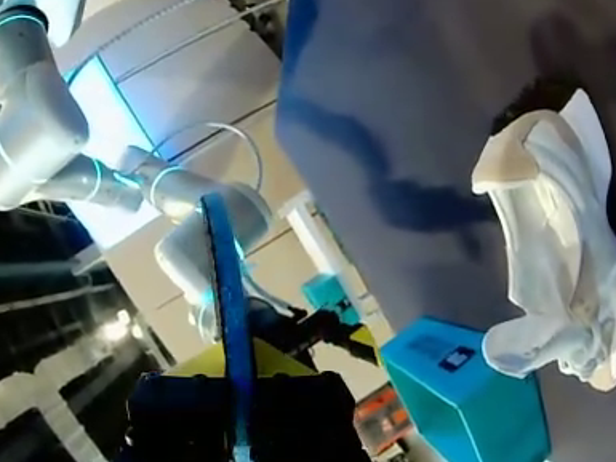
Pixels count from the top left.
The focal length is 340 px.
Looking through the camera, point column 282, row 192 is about 7.4 feet away.
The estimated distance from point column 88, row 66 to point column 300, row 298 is 6.5 feet.
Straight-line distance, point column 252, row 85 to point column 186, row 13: 2.7 feet.
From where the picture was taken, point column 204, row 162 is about 6.9 feet away.
